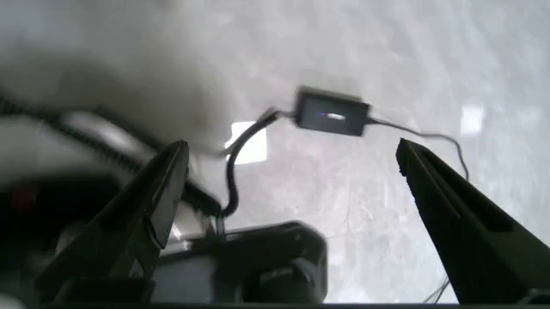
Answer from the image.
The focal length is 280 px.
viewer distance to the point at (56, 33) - 22 inches
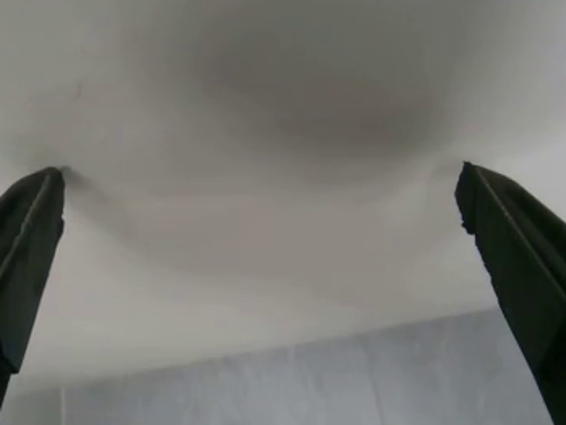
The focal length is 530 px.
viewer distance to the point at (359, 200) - 8 inches
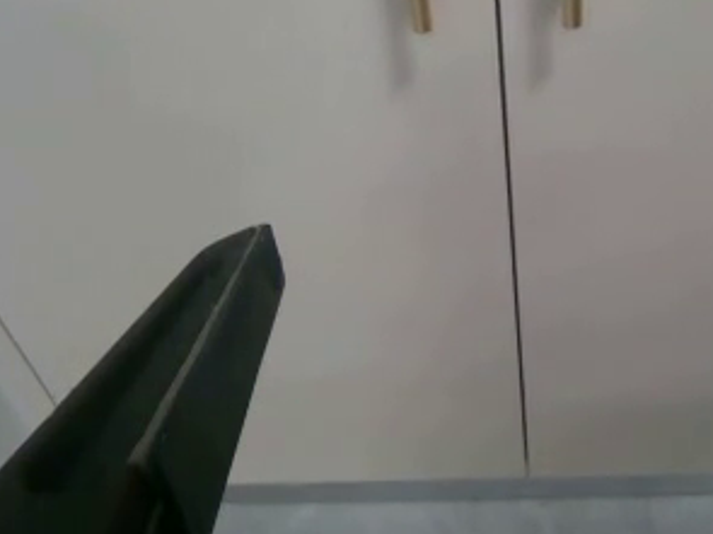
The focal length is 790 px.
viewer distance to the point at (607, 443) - 24 inches
